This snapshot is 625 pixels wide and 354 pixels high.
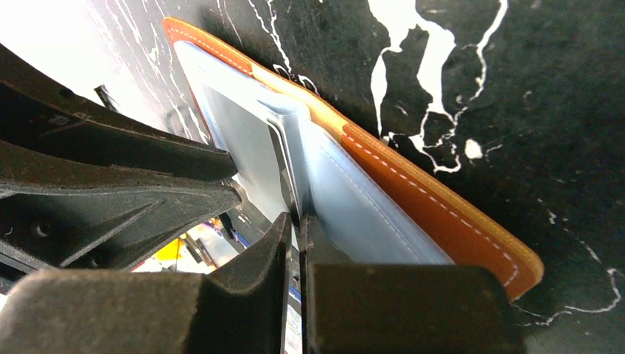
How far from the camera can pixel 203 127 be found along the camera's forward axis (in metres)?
0.21

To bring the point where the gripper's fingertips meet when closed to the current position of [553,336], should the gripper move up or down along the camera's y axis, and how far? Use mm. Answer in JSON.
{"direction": "down", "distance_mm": 23}

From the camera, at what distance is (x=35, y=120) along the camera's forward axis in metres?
0.13

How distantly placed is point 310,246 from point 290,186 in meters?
0.04

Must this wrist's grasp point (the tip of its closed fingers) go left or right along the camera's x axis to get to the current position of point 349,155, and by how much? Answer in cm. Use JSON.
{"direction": "right", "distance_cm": 1.9}

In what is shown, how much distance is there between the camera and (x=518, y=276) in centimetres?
7.2

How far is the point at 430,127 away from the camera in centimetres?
7.5

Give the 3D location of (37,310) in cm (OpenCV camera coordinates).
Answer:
(-2.7, 1.3, 3.1)

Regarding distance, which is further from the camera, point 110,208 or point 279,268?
point 110,208

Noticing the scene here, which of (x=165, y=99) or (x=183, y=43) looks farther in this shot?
(x=165, y=99)

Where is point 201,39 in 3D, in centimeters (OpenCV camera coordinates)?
(-4.5, -5.6, 12.7)

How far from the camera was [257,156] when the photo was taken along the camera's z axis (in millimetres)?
140

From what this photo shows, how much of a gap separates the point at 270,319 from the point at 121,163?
12.3cm

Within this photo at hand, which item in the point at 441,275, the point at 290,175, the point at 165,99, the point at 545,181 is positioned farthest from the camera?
the point at 165,99

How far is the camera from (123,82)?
1.143 feet

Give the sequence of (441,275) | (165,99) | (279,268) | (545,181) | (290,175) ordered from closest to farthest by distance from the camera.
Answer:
1. (441,275)
2. (545,181)
3. (279,268)
4. (290,175)
5. (165,99)

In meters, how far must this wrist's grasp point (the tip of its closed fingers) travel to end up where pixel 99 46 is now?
0.33

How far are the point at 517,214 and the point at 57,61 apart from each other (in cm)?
65.6

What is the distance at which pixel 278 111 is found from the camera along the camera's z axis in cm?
10.4

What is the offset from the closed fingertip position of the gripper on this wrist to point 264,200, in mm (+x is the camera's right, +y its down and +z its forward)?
(-17, -7, 19)

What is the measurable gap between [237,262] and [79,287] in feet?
0.18

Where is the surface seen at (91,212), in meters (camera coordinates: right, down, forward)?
(-0.092, 0.014, 0.132)

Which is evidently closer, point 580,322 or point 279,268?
point 580,322

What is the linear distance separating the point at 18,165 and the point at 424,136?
0.425ft

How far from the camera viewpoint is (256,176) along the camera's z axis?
156mm

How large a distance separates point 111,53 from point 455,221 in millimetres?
354

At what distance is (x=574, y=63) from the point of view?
48 millimetres
